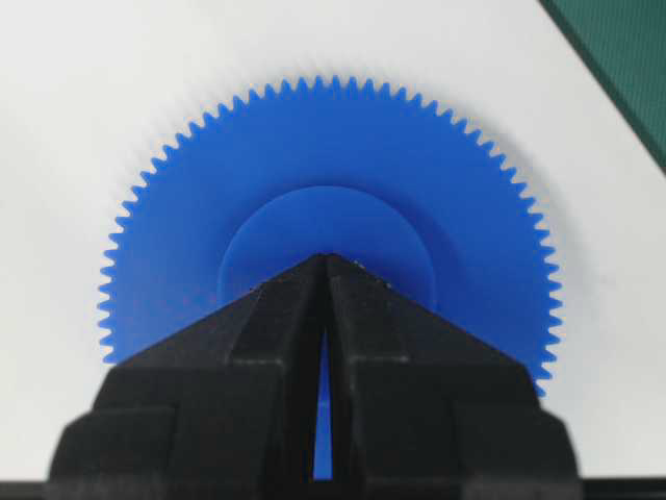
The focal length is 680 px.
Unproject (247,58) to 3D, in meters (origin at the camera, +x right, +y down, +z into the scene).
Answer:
(-0.024, -0.058, 0.197)

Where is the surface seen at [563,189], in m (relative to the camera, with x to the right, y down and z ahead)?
(0.066, -0.020, 0.189)

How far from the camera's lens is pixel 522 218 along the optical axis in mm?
175

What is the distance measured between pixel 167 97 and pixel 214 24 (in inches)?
1.00

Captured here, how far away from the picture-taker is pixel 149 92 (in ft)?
0.658

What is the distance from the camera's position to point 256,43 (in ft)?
0.645

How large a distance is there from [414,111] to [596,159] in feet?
0.180

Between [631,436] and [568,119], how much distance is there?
0.293 feet

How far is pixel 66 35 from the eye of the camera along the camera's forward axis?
0.667ft

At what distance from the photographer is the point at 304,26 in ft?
0.639

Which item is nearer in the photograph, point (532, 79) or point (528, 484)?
point (528, 484)

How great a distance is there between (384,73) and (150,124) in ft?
0.230

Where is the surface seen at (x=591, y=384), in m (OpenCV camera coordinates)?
(0.073, 0.035, 0.187)

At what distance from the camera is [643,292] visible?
187mm

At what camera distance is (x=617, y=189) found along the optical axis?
0.616ft

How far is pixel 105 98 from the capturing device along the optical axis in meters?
0.202

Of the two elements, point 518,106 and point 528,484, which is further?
point 518,106

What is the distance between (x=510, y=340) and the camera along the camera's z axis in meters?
0.175

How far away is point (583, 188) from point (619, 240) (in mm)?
18

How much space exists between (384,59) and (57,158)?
101mm

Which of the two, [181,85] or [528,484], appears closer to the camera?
[528,484]
